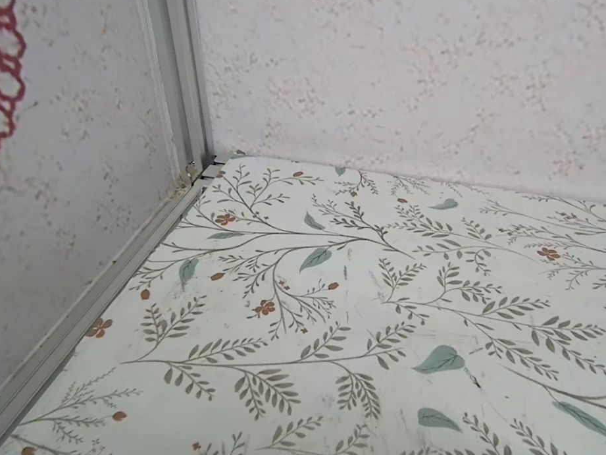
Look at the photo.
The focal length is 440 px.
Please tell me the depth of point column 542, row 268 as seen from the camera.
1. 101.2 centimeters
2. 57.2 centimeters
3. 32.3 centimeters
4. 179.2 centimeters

3

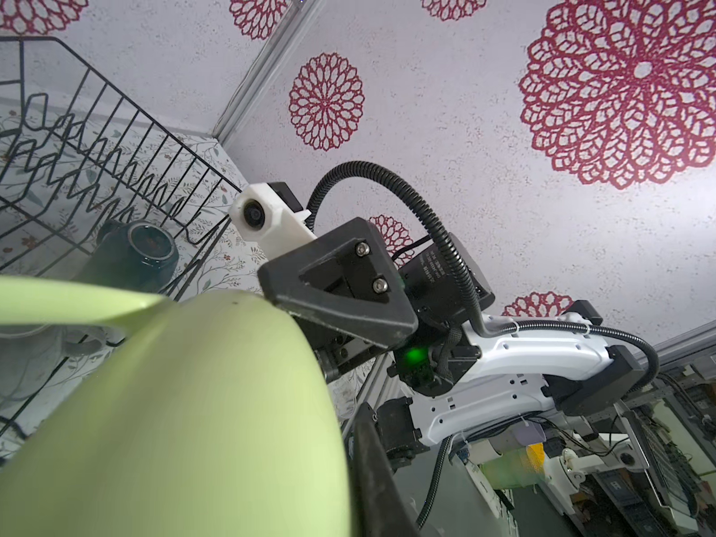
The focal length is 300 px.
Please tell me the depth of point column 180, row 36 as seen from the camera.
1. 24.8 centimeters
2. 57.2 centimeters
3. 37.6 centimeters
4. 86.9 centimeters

2

